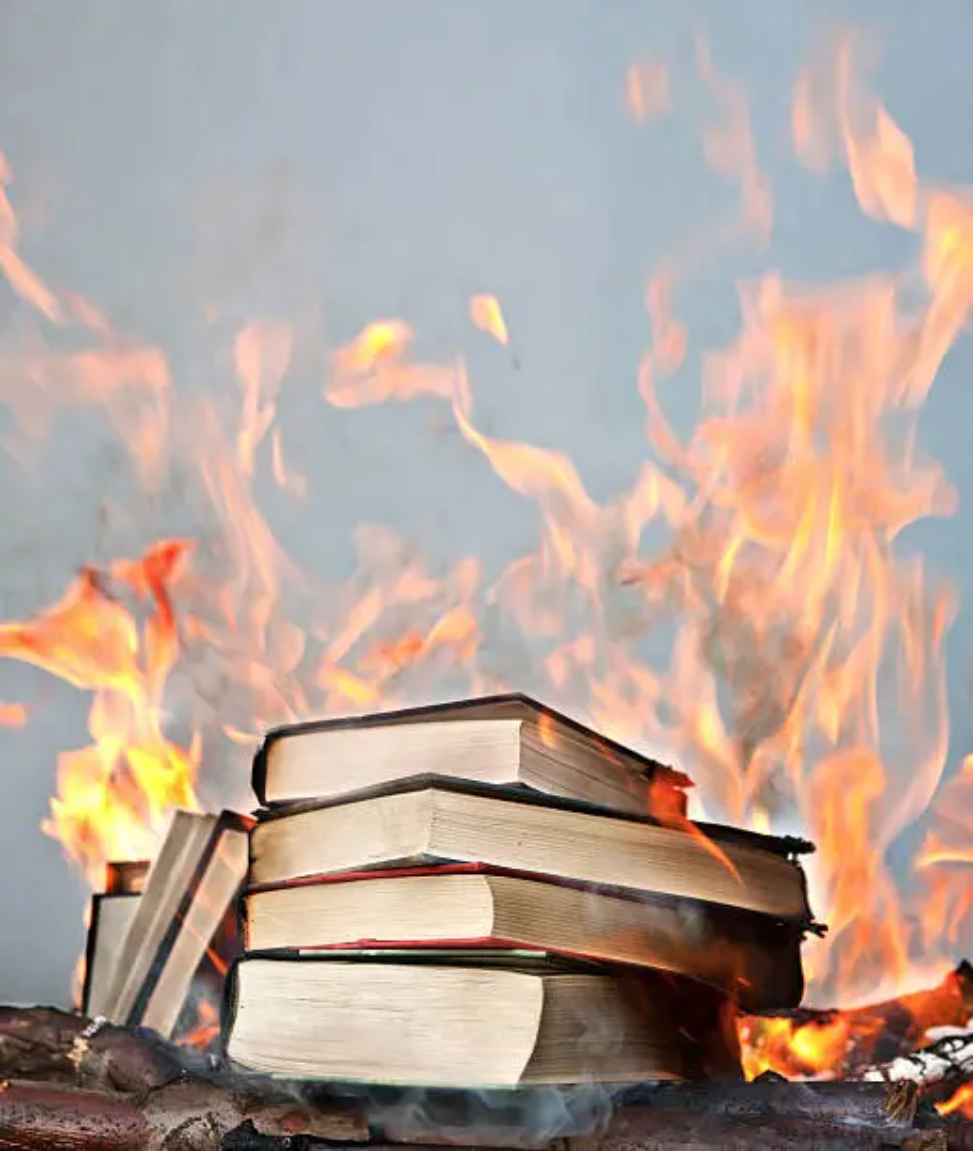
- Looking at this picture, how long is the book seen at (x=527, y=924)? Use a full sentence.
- The physical length of the book seen at (x=527, y=924) comes to roughly 23.0 cm.
